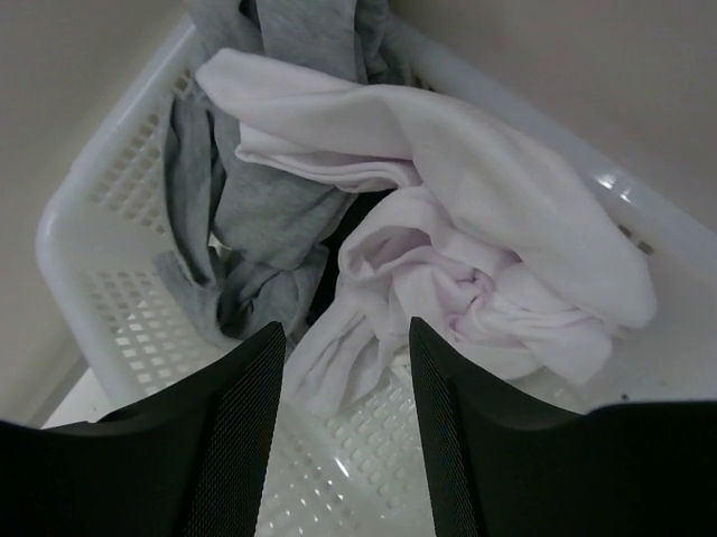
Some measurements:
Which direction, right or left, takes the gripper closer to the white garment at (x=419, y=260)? Right.
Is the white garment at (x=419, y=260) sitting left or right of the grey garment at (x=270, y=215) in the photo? Right.
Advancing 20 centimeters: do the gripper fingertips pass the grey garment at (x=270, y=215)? Yes.
